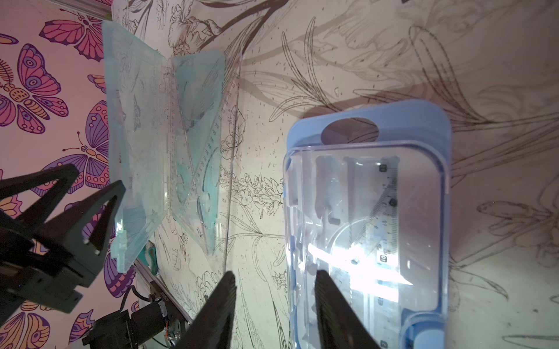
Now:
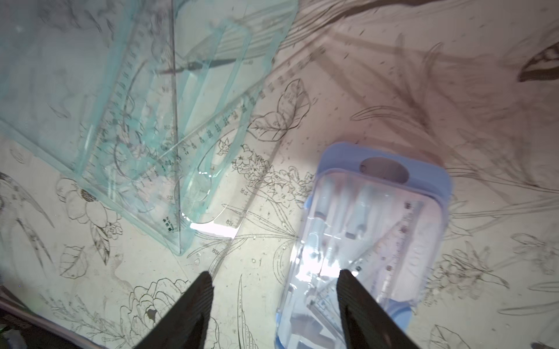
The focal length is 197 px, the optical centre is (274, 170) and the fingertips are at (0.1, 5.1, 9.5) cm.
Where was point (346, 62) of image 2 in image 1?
[256, 78]
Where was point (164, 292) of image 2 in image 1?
[208, 282]
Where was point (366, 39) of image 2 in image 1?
[263, 52]
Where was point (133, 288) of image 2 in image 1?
[197, 278]
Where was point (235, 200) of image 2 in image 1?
[221, 207]
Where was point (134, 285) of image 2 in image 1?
[196, 276]
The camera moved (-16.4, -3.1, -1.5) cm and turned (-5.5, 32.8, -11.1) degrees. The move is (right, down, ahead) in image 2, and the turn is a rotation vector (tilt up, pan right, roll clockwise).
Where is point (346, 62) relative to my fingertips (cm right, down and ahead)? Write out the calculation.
Match in image 1: (256, 78)
Lens distortion: small
With the camera's turn undone = (256, 78) rotated by (5.5, -32.8, 11.1) degrees = (144, 13)
Parallax in x = 144 − 346 = -202 px
Pixels from centre = 144 − 274 = -130 px
Depth = (focal length × move right − pixels from centre × move ahead) / parallax = (197 × (-16.4) − (-130) × (-1.5)) / (-202) = (-3230.8 − 195) / (-202) = -3425.8 / (-202) = 17.0 cm
Right of the camera ≈ 6.2 cm
Down from the camera ≈ -8.8 cm
From the fingertips = (right, down, depth) − fingertips = (6.2, -8.8, 17.0) − (0.1, 5.1, 9.5) = (6.1, -13.9, 7.5) cm
Would the fingertips close on that exact spot? no
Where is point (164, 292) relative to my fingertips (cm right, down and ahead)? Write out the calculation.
Match in image 1: (208, 282)
Lens distortion: small
With the camera's turn undone = (208, 282) rotated by (5.5, -32.8, 11.1) degrees = (4, 275)
Parallax in x = 4 − 164 = -160 px
Pixels from centre = 4 − 274 = -270 px
Depth = (focal length × move right − pixels from centre × move ahead) / parallax = (197 × (-16.4) − (-270) × (-1.5)) / (-160) = (-3230.8 − 405) / (-160) = -3635.8 / (-160) = 22.7 cm
Right of the camera ≈ -12.6 cm
Down from the camera ≈ 13.1 cm
From the fingertips = (right, down, depth) − fingertips = (-12.6, 13.1, 22.7) − (0.1, 5.1, 9.5) = (-12.7, 8.0, 13.2) cm
Would the fingertips close on that exact spot? no
